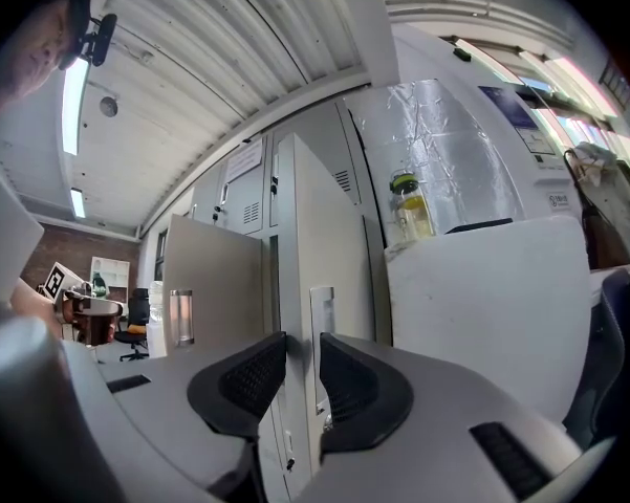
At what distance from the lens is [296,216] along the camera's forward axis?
116 mm

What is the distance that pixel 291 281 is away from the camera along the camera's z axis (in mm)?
110

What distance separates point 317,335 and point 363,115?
27.18 inches

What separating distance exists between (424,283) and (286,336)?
0.777 feet

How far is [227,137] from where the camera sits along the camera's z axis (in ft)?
4.514

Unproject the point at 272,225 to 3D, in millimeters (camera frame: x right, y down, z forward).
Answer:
(-126, -76, 452)

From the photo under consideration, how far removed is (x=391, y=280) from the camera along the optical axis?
25.8 centimetres

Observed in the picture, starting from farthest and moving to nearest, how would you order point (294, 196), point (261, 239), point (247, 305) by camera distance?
1. point (261, 239)
2. point (247, 305)
3. point (294, 196)

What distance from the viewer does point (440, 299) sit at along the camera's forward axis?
8.53 inches

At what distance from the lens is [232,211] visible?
0.552m

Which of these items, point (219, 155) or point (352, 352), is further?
point (219, 155)

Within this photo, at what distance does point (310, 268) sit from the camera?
120mm

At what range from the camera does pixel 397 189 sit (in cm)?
33.6

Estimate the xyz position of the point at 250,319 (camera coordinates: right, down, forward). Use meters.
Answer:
(-0.170, 0.178, 0.378)

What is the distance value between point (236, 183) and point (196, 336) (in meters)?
0.561

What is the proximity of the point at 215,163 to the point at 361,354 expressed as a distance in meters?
2.249

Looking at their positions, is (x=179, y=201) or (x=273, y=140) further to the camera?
(x=179, y=201)

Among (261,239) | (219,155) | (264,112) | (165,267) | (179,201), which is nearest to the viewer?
(165,267)

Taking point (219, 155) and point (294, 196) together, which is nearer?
point (294, 196)

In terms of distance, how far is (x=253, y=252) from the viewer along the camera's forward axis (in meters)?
0.425

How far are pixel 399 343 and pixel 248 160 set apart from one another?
0.750m

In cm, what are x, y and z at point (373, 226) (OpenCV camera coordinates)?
(12.7, -5.3, 33.2)

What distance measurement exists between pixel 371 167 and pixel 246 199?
1.403 feet
